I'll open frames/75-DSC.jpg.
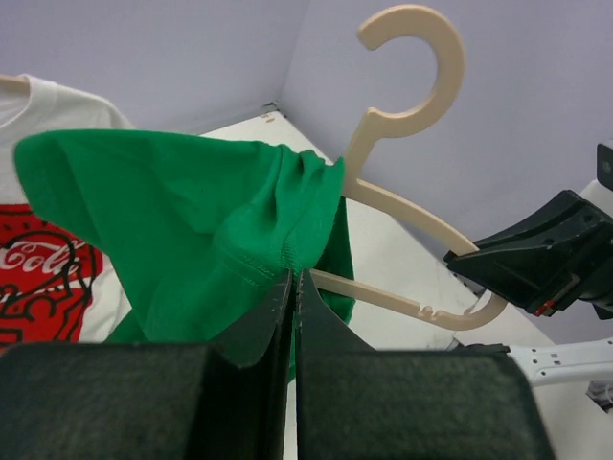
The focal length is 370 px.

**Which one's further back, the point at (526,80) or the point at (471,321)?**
The point at (526,80).

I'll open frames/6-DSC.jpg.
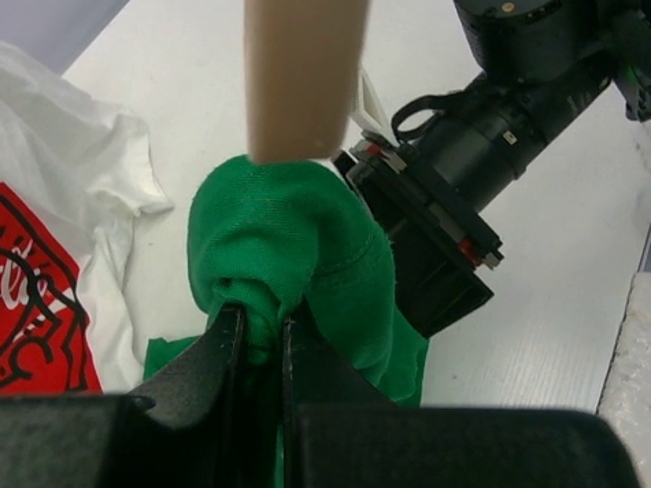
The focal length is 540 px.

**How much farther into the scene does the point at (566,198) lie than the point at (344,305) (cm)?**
40 centimetres.

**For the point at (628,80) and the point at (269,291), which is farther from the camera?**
The point at (628,80).

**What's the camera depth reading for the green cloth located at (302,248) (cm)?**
13 centimetres.

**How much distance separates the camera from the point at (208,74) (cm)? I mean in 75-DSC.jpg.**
80 centimetres.

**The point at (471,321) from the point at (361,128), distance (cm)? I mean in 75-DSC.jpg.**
22 centimetres.

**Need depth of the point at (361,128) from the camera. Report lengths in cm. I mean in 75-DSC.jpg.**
25 centimetres.

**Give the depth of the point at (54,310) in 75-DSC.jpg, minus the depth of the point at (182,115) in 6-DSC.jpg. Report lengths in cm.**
-11 centimetres.

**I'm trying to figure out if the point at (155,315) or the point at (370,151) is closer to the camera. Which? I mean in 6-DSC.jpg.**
The point at (370,151).

